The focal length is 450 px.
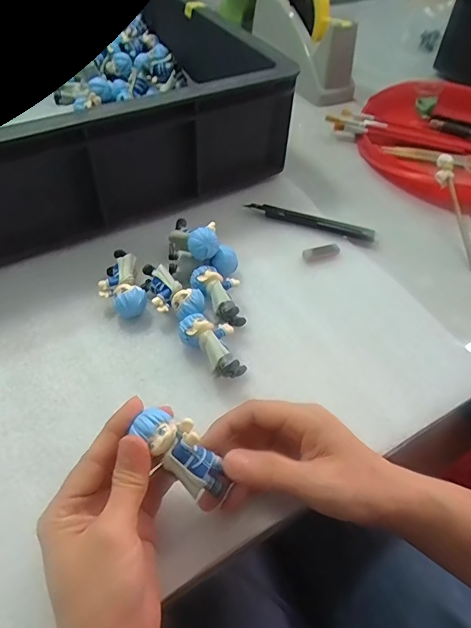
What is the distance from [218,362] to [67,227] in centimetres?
21.5

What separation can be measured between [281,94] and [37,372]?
1.166ft

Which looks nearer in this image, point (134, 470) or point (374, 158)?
point (134, 470)

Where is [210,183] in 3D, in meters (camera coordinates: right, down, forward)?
(-0.027, -0.140, 0.484)

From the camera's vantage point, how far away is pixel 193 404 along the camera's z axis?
0.342 metres

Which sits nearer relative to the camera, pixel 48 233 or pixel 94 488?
pixel 94 488

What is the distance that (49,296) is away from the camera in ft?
1.309

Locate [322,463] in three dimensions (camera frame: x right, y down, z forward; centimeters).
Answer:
(4.9, 8.4, 25.0)

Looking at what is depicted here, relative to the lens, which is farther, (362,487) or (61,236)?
(61,236)

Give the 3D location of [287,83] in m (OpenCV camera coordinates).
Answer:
(0.053, -0.232, 0.455)

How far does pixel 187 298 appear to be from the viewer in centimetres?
37.3

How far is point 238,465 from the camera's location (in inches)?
9.74

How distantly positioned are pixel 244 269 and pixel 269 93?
18.4 centimetres

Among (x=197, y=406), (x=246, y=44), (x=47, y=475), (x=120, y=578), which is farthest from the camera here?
(x=246, y=44)

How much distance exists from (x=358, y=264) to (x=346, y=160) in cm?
20.0

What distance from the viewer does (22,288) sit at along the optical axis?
40.3 centimetres

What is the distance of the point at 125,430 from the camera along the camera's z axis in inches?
9.93

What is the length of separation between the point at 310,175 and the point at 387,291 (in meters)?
0.207

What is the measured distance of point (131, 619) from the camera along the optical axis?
0.215m

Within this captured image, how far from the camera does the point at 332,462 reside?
0.250 meters

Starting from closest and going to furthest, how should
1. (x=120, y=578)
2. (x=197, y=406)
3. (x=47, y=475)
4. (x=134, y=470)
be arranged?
(x=120, y=578) → (x=134, y=470) → (x=47, y=475) → (x=197, y=406)

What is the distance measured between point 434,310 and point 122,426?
11.94 inches

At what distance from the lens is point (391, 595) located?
1.323ft
